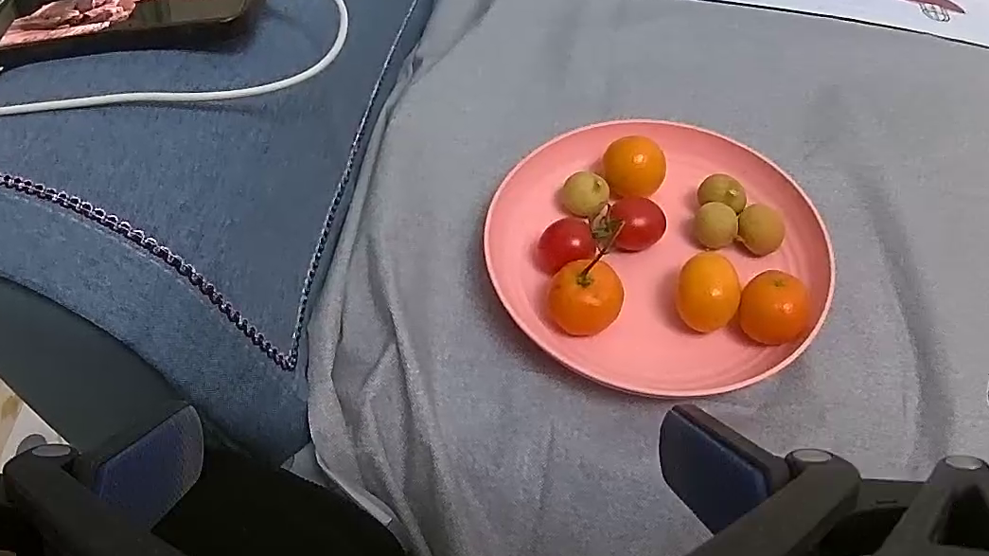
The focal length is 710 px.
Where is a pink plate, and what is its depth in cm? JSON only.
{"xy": [651, 356], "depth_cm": 34.9}
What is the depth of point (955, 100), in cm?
45.9
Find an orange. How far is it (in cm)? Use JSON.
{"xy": [709, 278], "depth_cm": 34.4}
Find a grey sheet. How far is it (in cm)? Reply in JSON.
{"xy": [520, 475], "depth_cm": 32.0}
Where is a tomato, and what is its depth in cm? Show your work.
Location: (567, 241)
Edges: (536, 255), (592, 232)
Size in the image = √((592 - 536)² + (255 - 232)²) = 61 px
Physical size ≈ 3.4 cm
Depth = focal length · physical size / size in the image = 710 · 3.4 / 61 = 39.6 cm
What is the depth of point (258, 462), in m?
0.308
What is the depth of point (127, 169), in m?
0.270
